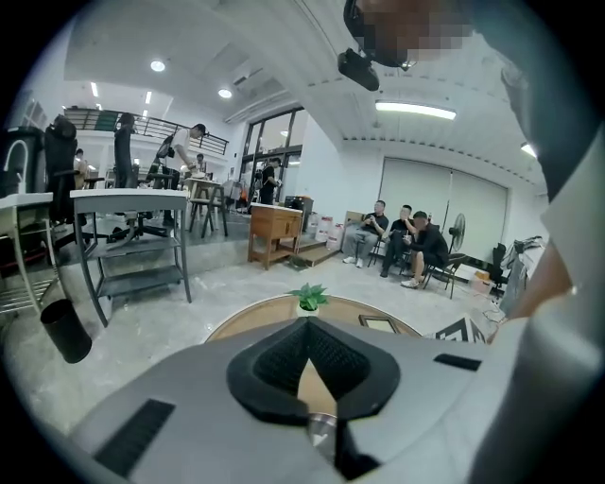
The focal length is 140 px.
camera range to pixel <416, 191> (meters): 2.73
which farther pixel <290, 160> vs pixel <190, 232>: pixel <290, 160>
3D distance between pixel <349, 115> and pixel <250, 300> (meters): 3.39
